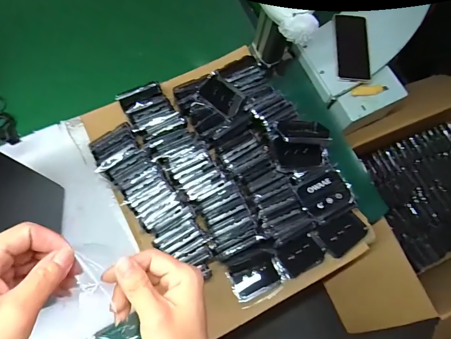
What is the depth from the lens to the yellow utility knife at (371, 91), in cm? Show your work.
Edges: (351, 90), (387, 89)
Physical size across the line of sight ~ 7.9 cm
Apparent size = sqrt((387 - 351)**2 + (90 - 89)**2) = 36 px
Focal length ~ 320 px
Depth = focal length * physical size / apparent size = 320 * 7.9 / 36 = 70.2 cm
